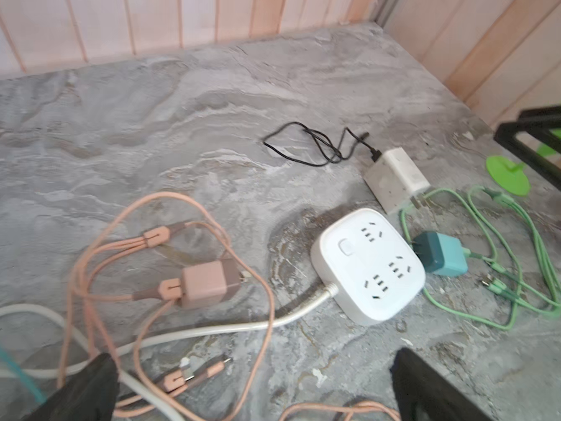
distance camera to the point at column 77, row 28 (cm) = 35.0
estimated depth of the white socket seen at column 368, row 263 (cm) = 29.6
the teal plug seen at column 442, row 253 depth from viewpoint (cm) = 33.5
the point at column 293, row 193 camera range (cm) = 35.1
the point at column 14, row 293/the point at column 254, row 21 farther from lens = point at column 254, row 21
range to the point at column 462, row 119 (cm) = 53.8
